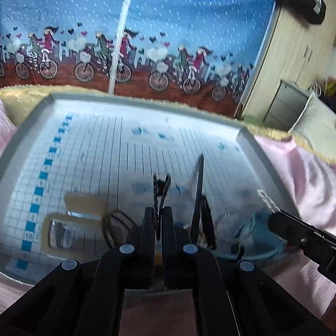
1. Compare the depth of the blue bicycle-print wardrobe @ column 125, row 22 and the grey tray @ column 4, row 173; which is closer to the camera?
the grey tray
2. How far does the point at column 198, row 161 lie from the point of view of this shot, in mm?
261 millimeters
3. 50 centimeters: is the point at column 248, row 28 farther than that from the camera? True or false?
true
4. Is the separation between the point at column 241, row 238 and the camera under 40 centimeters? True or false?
true
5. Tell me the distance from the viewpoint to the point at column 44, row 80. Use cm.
68.4 centimeters
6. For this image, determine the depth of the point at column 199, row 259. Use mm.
71 millimeters
